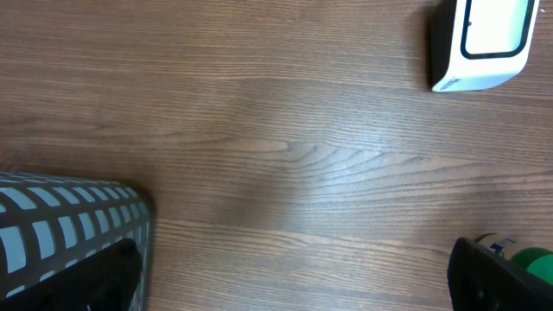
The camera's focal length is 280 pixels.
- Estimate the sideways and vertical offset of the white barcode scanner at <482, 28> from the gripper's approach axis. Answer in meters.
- The alignment correction needed for the white barcode scanner at <482, 28> in the gripper's frame is 0.229 meters right and 0.064 meters up.
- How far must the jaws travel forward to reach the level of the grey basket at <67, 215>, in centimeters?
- Still 9.4 centimeters.
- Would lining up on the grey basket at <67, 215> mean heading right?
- no
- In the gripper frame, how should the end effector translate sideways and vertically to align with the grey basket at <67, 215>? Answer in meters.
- The in-plane displacement from the gripper axis to the grey basket at <67, 215> amounts to 0.154 meters left and 0.058 meters down.
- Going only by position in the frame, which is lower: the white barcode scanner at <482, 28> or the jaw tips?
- In the frame, the jaw tips appear lower than the white barcode scanner at <482, 28>.
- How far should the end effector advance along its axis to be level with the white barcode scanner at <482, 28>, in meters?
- 0.271 meters more.
